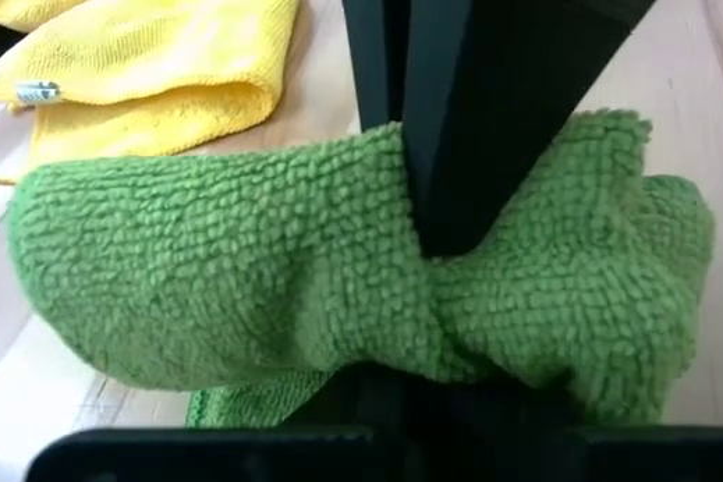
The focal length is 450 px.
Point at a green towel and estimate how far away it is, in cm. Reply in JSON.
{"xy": [227, 276], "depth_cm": 6.2}
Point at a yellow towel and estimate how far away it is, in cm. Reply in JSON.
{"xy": [146, 75], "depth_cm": 19.9}
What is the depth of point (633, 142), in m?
0.060
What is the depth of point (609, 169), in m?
0.060
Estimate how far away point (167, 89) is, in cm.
18.8
